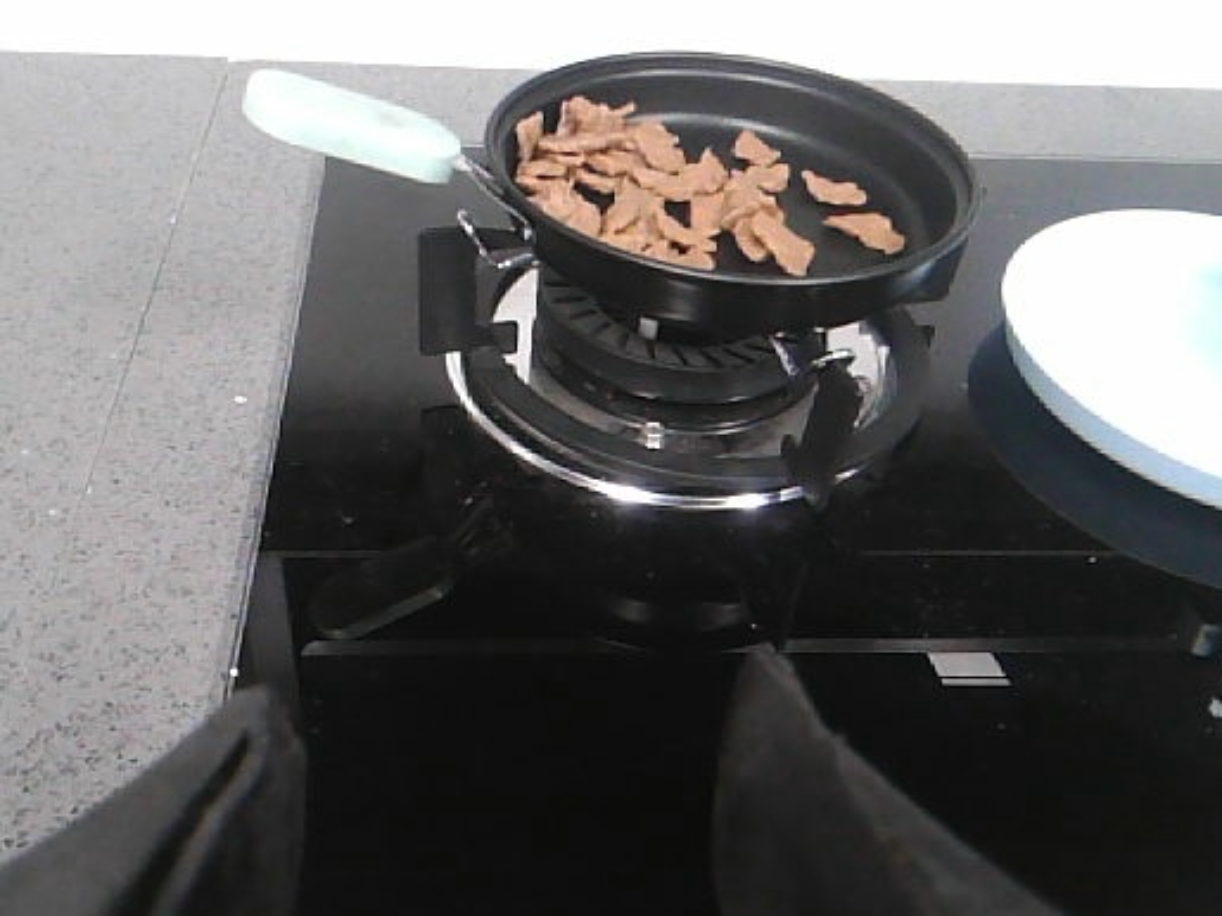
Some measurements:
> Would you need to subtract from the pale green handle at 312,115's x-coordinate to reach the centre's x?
no
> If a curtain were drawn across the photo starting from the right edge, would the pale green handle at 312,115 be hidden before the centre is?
no
